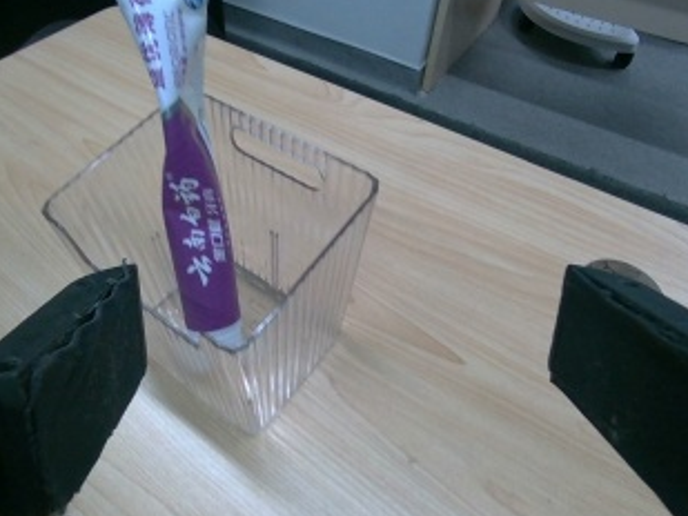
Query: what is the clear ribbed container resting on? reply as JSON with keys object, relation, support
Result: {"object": "clear ribbed container", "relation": "on", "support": "wood-grain table"}
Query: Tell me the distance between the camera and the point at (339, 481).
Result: About 23.2 cm.
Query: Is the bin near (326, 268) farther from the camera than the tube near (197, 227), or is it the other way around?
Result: The tube.
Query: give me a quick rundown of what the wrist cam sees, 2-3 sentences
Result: A clear ribbed plastic container sits on a light wood-grain table with a purple and white toothpaste tube standing in it. Two dark gripper fingers show at the left and right edges, with a small round brownish thing partly hidden behind the right one. Grey floor and part of a white wheeled base are visible in the background.
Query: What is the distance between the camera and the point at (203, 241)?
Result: About 22.1 cm.
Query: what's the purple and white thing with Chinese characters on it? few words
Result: a toothpaste tube
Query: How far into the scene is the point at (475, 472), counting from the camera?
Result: About 24.0 cm.
